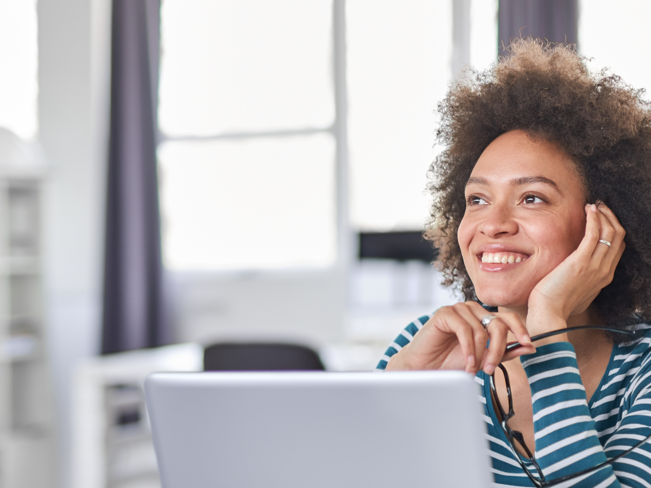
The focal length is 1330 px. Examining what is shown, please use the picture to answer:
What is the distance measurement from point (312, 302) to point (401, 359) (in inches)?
169

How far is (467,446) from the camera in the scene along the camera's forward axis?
41.6 inches

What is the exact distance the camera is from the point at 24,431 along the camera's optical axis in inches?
231

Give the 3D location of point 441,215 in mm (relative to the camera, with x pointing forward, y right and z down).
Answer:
(1966, 173, -42)

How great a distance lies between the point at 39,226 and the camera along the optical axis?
5837mm

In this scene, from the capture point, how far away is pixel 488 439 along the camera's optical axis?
1260mm

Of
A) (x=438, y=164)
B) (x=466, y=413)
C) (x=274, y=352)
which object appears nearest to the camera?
(x=466, y=413)

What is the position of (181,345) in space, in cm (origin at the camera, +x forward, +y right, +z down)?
(594, -64, 45)

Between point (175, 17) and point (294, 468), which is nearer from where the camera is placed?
point (294, 468)

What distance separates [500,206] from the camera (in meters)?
1.67

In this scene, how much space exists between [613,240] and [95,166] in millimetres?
4583

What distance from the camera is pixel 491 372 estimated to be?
1464 millimetres

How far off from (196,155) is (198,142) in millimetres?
63

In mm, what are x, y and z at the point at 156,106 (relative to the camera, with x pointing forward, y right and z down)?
(5856, -740, -602)

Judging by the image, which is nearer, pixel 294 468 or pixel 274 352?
pixel 294 468

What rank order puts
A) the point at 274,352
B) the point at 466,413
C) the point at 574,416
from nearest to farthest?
the point at 466,413 < the point at 574,416 < the point at 274,352

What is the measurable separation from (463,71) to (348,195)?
12.6ft

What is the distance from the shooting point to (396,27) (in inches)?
226

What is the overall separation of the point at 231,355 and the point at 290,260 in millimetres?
2130

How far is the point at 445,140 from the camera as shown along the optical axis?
6.36 feet

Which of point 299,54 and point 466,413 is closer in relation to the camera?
point 466,413

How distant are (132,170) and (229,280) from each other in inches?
25.4

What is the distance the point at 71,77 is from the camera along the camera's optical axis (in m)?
6.03
